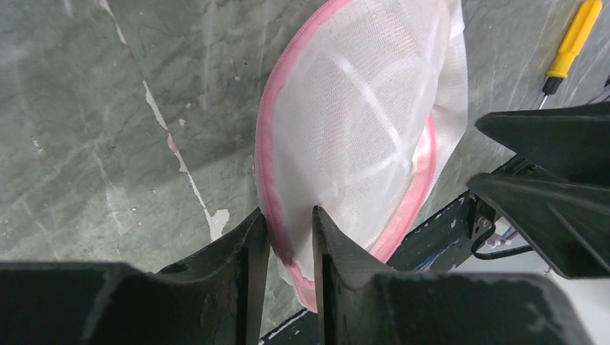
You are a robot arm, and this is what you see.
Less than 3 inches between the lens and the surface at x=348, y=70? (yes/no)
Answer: No.
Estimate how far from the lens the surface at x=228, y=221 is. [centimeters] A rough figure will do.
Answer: About 19 centimeters from the camera.
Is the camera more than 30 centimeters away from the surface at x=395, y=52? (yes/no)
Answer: No.
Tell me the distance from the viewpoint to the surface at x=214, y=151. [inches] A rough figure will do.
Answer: Somewhere near 7 inches.
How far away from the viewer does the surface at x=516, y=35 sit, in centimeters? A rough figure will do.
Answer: Its depth is about 29 centimeters.
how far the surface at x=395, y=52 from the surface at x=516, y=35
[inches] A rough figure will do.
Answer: Roughly 9 inches in a straight line.
